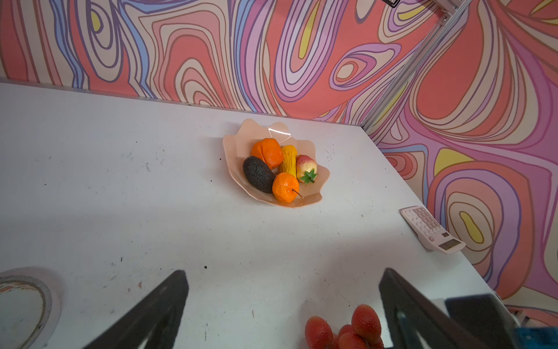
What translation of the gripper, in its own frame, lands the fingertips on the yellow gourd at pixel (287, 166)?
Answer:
Shift 2.2 centimeters to the right, 10.6 centimeters down and 35.0 centimeters forward.
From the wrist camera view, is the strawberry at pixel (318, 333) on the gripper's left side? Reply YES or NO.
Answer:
NO
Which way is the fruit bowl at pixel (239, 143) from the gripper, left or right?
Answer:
Left, judging by the image.
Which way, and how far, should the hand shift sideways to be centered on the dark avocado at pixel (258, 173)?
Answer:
4.0 centimeters to the left.
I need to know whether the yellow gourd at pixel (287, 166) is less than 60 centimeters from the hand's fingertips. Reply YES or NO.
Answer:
YES
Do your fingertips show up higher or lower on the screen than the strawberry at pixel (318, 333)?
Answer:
The fingertips are higher in the picture.
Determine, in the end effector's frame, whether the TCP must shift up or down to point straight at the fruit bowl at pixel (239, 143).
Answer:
To aim directly at the fruit bowl at pixel (239, 143), the end effector must shift, in its own frame, down.
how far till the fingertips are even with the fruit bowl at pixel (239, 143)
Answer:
Around 37.7 centimeters forward.
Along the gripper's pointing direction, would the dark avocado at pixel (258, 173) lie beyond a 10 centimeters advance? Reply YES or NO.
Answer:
YES
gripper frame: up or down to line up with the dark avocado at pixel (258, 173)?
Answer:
It's down.
